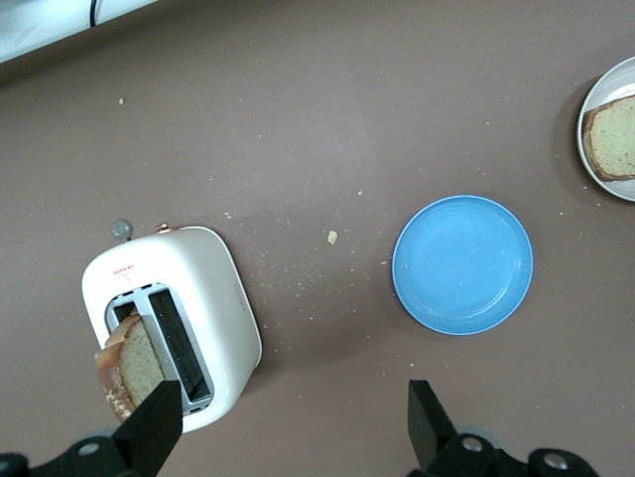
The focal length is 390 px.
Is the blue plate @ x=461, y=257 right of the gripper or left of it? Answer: Going by the photo, right.
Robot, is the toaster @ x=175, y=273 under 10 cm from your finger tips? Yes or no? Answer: No
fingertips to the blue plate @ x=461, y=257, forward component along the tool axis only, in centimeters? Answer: Approx. 39.3 cm.
